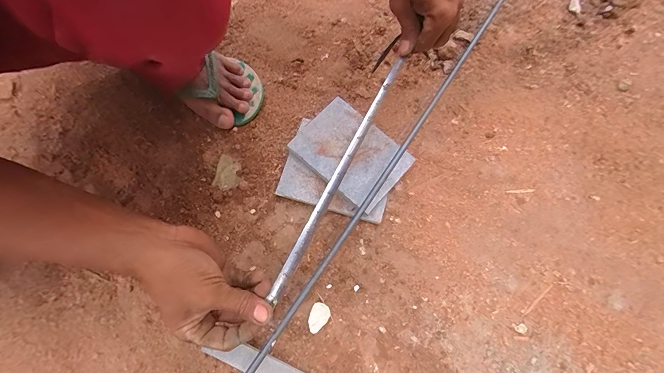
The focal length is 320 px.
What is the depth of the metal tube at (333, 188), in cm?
36.9
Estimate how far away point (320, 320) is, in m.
0.39
